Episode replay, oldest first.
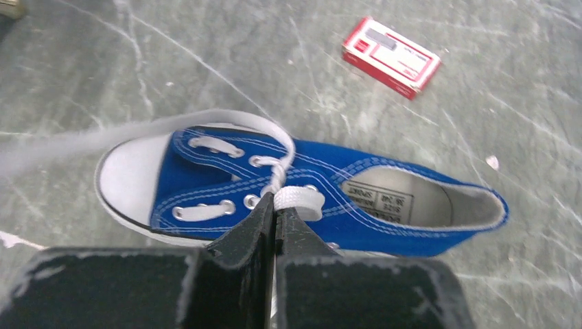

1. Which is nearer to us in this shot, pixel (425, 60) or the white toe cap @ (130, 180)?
white toe cap @ (130, 180)
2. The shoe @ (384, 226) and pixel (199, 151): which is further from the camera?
pixel (199, 151)
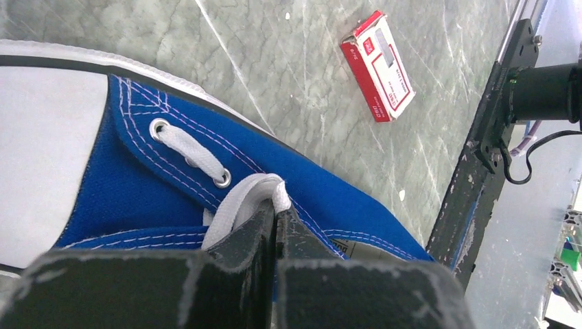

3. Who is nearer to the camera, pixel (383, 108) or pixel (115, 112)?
pixel (115, 112)
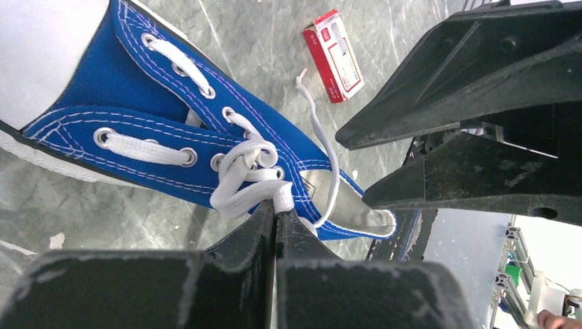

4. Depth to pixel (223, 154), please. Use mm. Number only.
145
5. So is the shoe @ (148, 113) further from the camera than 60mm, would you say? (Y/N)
Y.
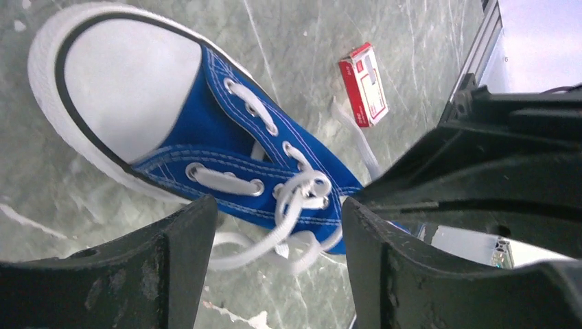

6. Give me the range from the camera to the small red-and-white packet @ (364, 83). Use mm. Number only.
276
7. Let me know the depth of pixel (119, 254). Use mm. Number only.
76
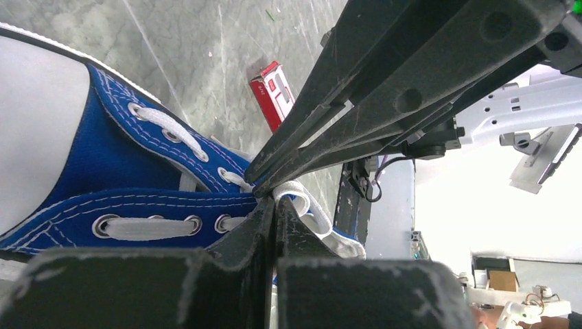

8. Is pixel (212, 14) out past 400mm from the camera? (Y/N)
N.
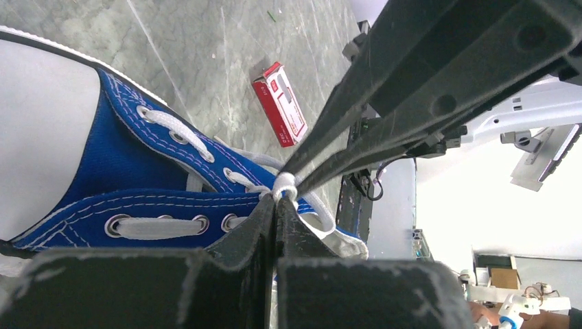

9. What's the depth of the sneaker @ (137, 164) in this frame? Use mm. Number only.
120
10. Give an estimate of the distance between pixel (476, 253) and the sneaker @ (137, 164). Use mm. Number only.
2796
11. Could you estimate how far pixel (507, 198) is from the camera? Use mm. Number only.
1560
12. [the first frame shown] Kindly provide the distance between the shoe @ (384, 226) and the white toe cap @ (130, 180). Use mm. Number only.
162
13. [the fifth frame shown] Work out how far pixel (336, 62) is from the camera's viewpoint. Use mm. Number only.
116
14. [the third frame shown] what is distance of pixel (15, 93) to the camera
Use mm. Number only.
106
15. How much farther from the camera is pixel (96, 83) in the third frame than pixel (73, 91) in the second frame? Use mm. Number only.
25
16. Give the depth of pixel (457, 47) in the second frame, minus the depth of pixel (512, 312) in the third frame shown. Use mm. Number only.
-484
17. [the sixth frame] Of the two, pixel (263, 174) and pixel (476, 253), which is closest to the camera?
pixel (263, 174)
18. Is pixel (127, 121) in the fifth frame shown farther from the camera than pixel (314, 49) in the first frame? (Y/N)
N.
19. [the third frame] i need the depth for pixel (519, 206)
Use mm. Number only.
133
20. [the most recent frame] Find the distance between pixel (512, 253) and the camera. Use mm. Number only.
2252
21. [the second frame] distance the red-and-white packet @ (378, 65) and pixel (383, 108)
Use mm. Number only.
32
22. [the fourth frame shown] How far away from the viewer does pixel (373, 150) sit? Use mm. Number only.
324
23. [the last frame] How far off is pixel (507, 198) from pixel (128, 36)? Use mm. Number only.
1885
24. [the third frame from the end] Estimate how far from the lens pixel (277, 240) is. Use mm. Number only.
167
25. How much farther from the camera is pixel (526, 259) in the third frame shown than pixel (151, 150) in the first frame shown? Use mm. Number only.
567
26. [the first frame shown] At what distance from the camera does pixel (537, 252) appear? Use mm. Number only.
208
